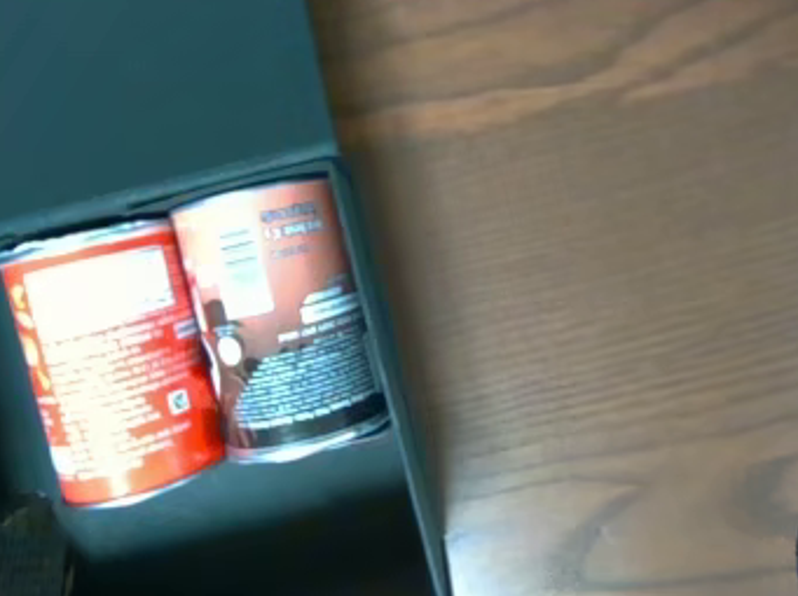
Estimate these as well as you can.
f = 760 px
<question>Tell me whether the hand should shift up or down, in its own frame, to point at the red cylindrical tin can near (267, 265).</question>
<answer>Down</answer>
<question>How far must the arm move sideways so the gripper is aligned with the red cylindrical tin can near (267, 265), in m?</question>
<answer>Left 0.056 meters</answer>
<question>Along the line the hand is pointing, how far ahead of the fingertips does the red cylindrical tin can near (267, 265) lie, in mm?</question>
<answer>181 millimeters</answer>
